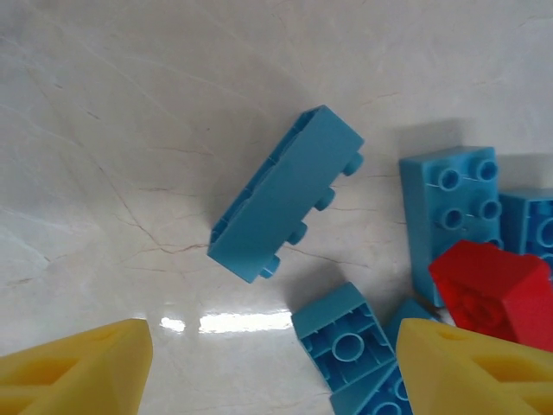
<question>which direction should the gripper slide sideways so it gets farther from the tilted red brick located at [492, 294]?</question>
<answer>Left</answer>
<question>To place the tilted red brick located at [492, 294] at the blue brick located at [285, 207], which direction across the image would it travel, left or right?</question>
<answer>Left</answer>
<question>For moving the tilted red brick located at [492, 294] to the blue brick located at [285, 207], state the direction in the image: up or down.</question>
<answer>Up</answer>
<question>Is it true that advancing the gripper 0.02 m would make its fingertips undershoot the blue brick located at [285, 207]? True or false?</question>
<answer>True</answer>
